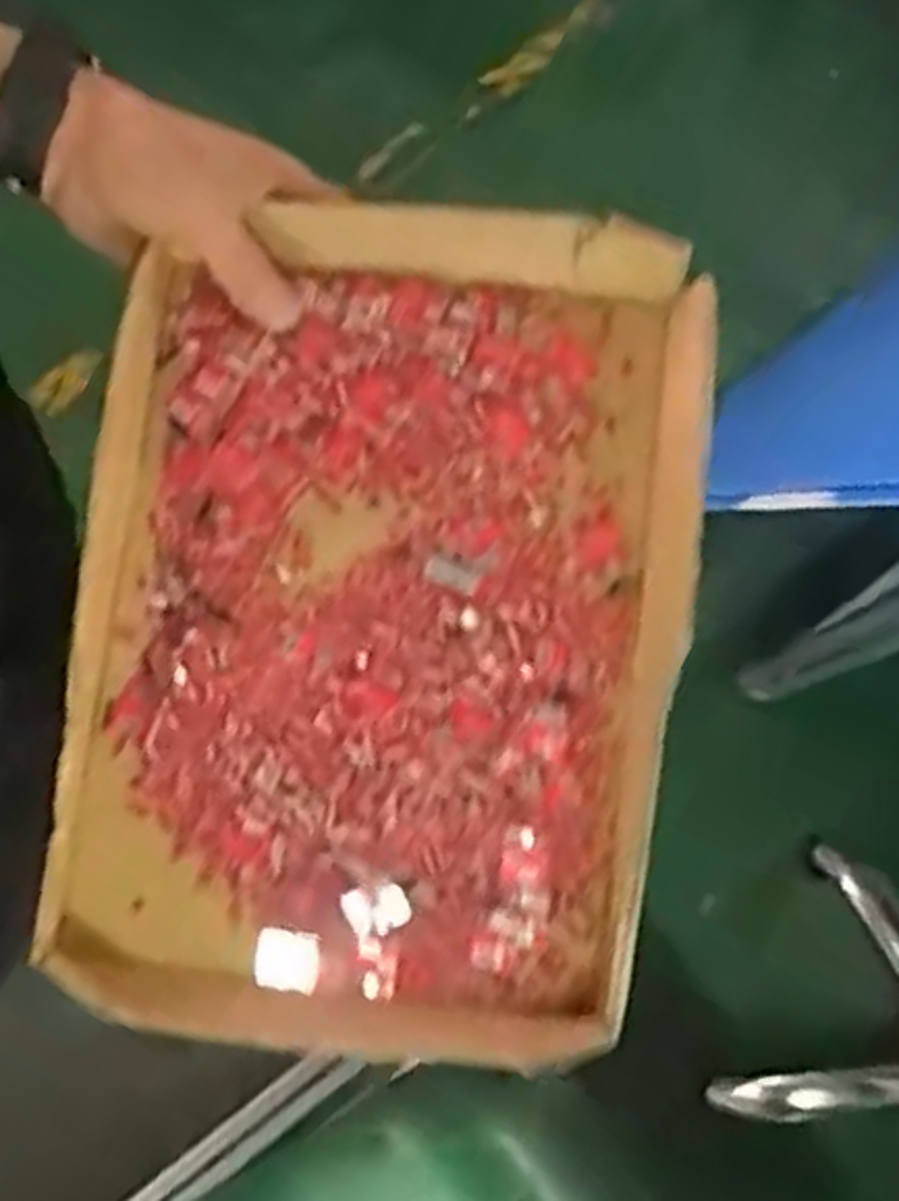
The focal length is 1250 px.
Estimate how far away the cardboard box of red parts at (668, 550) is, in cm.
51.0
